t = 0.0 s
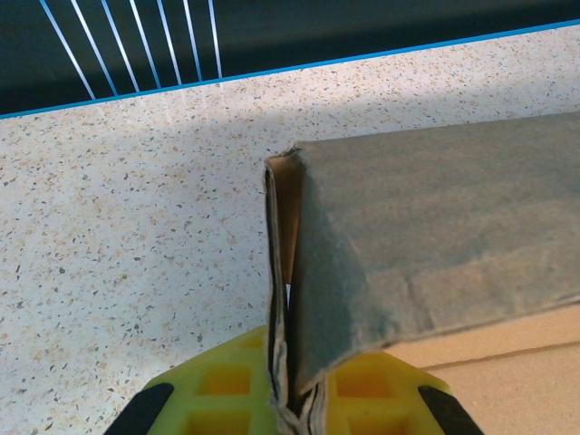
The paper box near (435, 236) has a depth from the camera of 6.2 cm.
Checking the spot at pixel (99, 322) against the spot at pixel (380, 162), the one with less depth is the spot at pixel (380, 162).
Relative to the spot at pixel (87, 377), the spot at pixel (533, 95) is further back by 13.4 cm.
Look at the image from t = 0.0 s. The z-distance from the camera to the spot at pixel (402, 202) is 6.9 cm.
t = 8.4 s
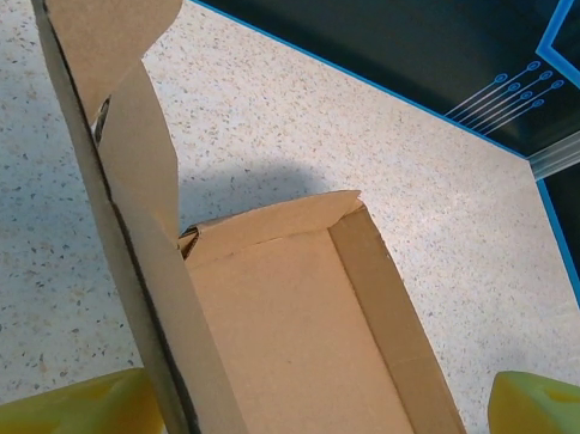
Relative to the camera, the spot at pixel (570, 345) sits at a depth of 63.4 cm.
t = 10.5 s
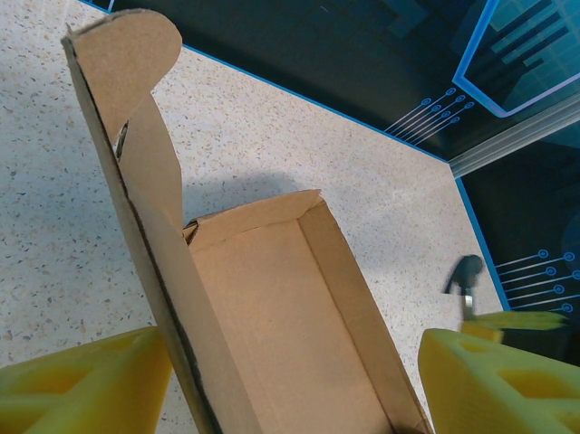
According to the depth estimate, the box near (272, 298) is 35.3 cm from the camera.
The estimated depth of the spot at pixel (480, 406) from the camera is 6.4 cm.
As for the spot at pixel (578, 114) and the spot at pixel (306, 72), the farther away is the spot at pixel (578, 114).
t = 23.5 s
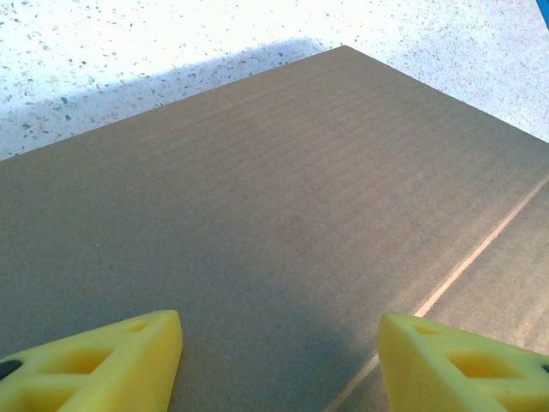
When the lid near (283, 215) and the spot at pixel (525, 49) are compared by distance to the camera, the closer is the lid near (283, 215).
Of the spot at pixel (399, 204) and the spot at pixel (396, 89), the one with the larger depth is the spot at pixel (396, 89).
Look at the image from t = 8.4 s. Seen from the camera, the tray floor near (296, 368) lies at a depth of 34.1 cm.
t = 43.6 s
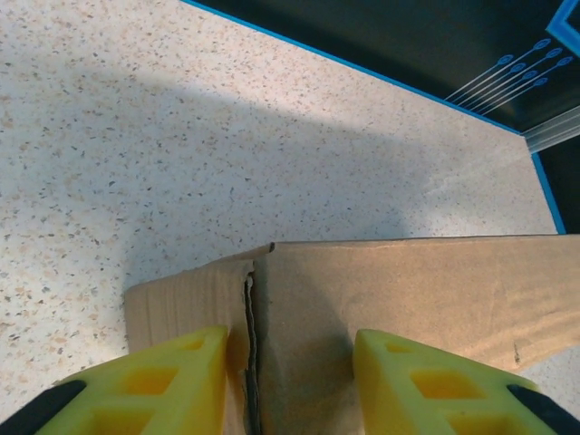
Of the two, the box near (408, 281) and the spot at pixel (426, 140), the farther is the spot at pixel (426, 140).
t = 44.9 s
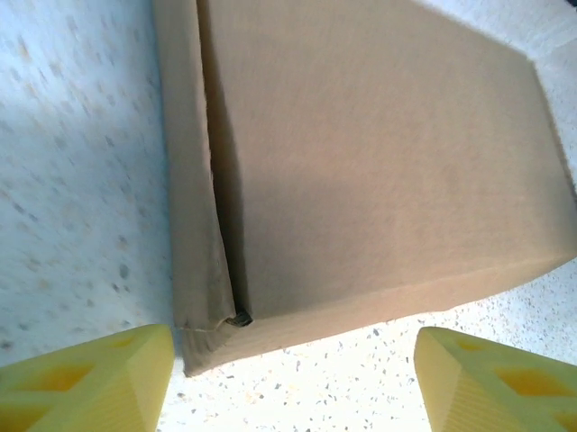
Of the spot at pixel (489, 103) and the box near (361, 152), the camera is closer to the box near (361, 152).
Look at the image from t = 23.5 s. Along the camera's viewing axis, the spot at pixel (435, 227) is 13.5 cm out.
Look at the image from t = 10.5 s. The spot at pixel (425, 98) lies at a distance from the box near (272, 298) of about 47.3 cm.
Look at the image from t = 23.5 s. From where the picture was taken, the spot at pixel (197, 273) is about 11.4 cm away.
